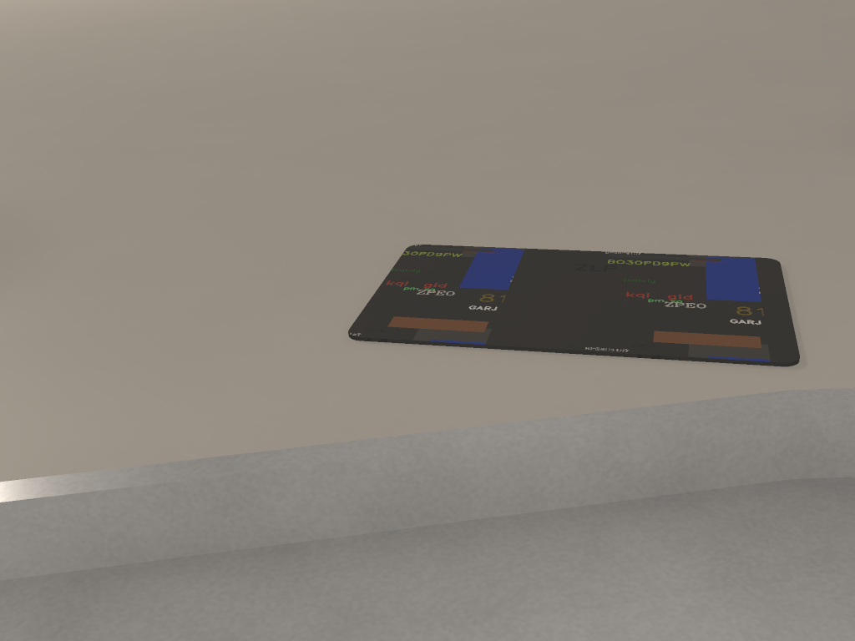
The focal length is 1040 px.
Between the point at (456, 464) and the card near (585, 304), the greater distance from the camera belongs to the card near (585, 304).
The point at (248, 588) lies at a distance from the card near (585, 304) of about 4.2 inches.
Looking at the point at (232, 508) and the point at (772, 293), the one further back is the point at (772, 293).
